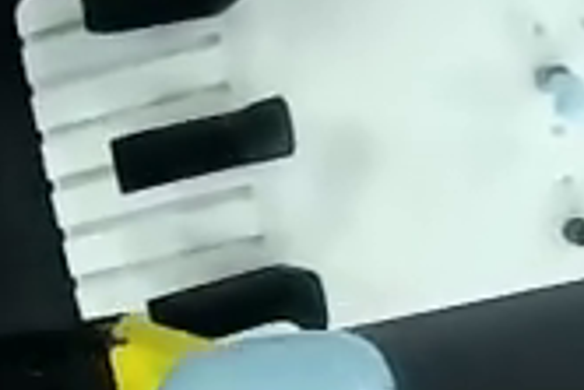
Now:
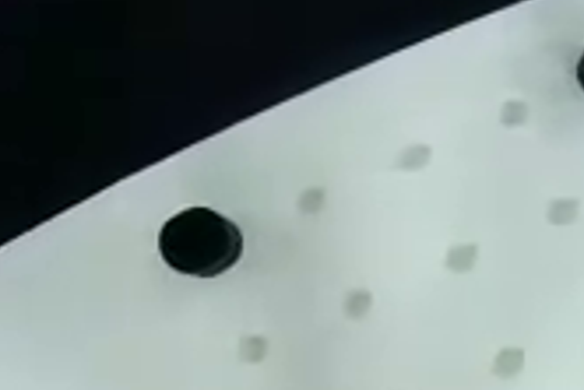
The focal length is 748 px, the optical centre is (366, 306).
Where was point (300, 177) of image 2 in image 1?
out of view
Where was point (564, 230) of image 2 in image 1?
out of view
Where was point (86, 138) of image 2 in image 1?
out of view
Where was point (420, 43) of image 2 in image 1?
out of view
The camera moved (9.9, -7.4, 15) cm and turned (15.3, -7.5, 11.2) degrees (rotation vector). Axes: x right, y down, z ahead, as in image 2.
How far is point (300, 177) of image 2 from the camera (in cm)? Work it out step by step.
Match in image 1: out of view, so can't triangulate
Depth by eye ≈ 13.2 cm
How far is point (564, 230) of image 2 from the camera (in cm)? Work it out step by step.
Match in image 1: out of view, so can't triangulate
Depth by eye ≈ 12.8 cm
